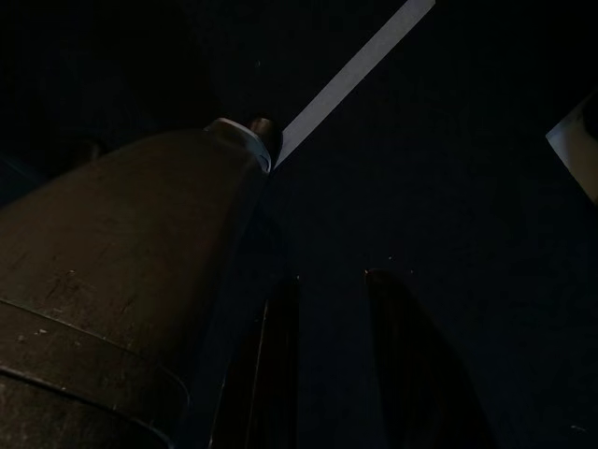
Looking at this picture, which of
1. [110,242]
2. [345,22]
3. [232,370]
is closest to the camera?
[232,370]

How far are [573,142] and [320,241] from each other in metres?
0.460

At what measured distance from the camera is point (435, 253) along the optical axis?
66.9 cm

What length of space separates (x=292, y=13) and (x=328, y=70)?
0.099 m

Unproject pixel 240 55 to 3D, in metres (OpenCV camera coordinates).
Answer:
(-0.092, -0.256, 0.578)

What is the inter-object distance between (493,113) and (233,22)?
1.455 ft

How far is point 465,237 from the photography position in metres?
0.671

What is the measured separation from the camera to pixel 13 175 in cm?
63.2

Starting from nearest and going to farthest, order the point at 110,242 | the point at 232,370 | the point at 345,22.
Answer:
the point at 232,370
the point at 110,242
the point at 345,22

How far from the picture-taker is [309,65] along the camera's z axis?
1.914 ft

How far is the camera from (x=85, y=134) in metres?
0.618

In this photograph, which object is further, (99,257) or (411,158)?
(411,158)

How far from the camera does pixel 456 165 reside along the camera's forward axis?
2.092ft

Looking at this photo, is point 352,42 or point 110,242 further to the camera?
point 352,42

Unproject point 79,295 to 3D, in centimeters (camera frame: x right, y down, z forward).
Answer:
(-5.0, 1.7, 8.5)

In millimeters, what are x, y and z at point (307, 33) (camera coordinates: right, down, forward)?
(12, -287, 572)

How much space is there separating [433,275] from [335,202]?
0.226 metres

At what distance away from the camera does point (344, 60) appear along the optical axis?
58.2cm

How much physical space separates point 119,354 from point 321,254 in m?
0.588

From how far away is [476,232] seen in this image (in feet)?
2.196

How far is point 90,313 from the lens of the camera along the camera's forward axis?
83 mm

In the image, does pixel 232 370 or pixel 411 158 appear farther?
pixel 411 158

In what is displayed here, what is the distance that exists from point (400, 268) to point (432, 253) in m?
0.063
